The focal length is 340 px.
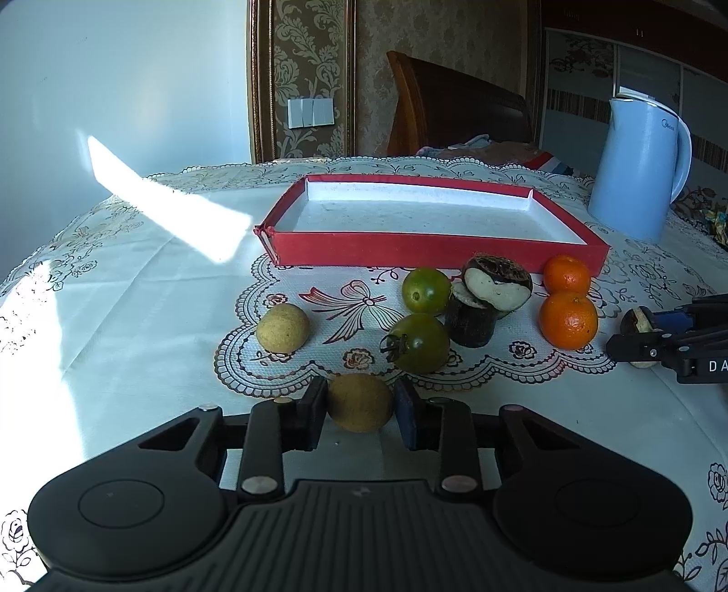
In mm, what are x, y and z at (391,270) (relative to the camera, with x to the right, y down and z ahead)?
(26, -27, 276)

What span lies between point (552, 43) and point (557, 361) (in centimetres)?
402.1

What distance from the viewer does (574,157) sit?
9.368 ft

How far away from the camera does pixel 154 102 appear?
24.44 inches

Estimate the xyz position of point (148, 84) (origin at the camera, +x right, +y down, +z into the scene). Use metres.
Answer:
(-0.516, -0.533, 0.584)

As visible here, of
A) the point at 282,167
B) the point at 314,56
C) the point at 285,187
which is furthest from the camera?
the point at 314,56

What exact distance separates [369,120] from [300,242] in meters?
1.11

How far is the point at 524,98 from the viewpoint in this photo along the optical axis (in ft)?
7.27

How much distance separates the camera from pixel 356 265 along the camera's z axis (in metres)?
0.28

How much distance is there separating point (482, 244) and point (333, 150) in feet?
3.02

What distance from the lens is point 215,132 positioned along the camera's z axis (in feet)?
2.51

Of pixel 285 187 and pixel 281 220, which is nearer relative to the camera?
pixel 281 220

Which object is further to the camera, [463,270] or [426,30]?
[426,30]

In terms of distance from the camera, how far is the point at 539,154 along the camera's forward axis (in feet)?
5.51

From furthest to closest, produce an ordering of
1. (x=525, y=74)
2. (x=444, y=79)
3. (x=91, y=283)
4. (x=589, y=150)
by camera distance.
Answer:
(x=589, y=150)
(x=525, y=74)
(x=444, y=79)
(x=91, y=283)

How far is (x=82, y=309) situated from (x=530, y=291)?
1.102 ft

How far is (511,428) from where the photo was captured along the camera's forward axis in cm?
8.1

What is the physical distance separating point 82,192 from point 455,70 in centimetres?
165.9

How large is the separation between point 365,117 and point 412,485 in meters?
1.30

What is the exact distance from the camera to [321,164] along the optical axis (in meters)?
0.62

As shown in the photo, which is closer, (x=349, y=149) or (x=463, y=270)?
(x=463, y=270)

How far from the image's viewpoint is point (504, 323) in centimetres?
22.4

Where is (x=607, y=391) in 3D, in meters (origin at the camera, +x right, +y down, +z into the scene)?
(0.154, 0.055, 0.166)
